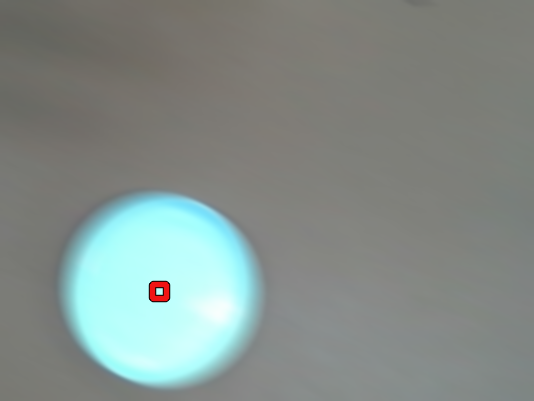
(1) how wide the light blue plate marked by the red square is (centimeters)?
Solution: 18.8 centimetres
